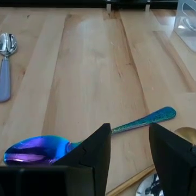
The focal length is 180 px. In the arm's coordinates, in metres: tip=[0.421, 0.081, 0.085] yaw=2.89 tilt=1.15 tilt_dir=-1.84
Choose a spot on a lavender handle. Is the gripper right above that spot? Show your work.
Lavender handle: at (4, 81)
Where the gripper would land: (122, 185)
Offset right in the picture ≈ -0.177 m
Offset up in the picture ≈ 0.142 m
Picture right, in the arm's axes = (cos(yaw), sin(yaw)) = (cos(2.89), sin(2.89)) = (-0.969, 0.249)
Picture up, in the arm's axes = (-sin(yaw), cos(yaw)) = (-0.249, -0.969)
Move = offset right · picture right + offset up · picture up = -0.177 · (-0.969, 0.249) + 0.142 · (-0.249, -0.969) = (0.136, -0.182) m
Goal = tip + move = (0.421, 0.081) + (0.136, -0.182) = (0.557, -0.101) m
Length of the move = √(0.136² + (-0.182)²) = 0.227 m
Lined up (within 0.02 m)? 0.227 ≥ 0.02, so no
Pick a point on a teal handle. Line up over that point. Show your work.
Teal handle: at (161, 114)
Where the gripper would land: (122, 185)
Offset right in the picture ≈ 0.055 m
Offset up in the picture ≈ 0.091 m
Picture right, in the arm's axes = (cos(yaw), sin(yaw)) = (cos(2.89), sin(2.89)) = (-0.969, 0.249)
Picture up, in the arm's axes = (-sin(yaw), cos(yaw)) = (-0.249, -0.969)
Move = offset right · picture right + offset up · picture up = 0.055 · (-0.969, 0.249) + 0.091 · (-0.249, -0.969) = (-0.076, -0.074) m
Goal = tip + move = (0.421, 0.081) + (-0.076, -0.074) = (0.345, 0.007) m
Length of the move = √((-0.076)² + (-0.074)²) = 0.106 m
Lined up already (within 0.02 m)? 0.106 ≥ 0.02, so no
